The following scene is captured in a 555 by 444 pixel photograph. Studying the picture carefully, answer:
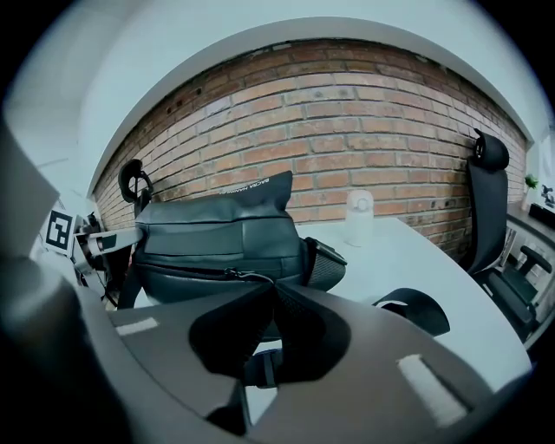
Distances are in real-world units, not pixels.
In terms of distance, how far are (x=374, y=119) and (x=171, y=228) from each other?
1.971 ft

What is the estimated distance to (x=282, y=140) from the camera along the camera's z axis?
39.4 cm

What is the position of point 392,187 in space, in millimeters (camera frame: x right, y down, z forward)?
(413, -113, 369)

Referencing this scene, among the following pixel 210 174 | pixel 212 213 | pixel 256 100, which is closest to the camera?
pixel 212 213

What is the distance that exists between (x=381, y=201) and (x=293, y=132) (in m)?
0.39

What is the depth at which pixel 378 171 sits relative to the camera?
363mm

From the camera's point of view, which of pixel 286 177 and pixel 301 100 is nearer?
pixel 286 177

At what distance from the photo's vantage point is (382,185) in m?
0.38

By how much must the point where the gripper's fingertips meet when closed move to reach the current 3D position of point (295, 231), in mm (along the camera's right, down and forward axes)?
(25, -41, 18)

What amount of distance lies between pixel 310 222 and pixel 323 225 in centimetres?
4.8

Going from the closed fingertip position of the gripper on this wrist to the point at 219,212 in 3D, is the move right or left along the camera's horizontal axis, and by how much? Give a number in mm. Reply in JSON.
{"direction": "left", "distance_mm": 59}

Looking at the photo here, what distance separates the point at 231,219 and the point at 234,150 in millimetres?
404

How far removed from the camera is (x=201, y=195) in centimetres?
52.6

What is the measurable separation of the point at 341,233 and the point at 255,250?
33.6 cm

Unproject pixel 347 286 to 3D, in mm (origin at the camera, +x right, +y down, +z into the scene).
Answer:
(129, 122, 206)

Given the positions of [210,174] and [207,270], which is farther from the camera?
[210,174]

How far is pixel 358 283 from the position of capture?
20.5 centimetres

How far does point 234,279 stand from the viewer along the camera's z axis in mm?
125

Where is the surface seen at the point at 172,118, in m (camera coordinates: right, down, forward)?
(-0.485, -0.472, 0.417)

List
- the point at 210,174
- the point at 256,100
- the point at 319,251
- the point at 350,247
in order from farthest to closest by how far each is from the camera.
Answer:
the point at 210,174, the point at 256,100, the point at 350,247, the point at 319,251

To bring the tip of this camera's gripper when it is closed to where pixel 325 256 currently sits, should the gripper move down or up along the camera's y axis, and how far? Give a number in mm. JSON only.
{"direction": "up", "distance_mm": 19}

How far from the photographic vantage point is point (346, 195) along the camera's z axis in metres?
0.42

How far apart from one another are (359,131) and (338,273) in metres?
0.45

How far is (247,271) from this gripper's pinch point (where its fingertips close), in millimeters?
32

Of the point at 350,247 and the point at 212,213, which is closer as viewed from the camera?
the point at 212,213

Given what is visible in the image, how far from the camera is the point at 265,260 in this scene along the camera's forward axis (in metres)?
0.12

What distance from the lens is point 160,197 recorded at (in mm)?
583
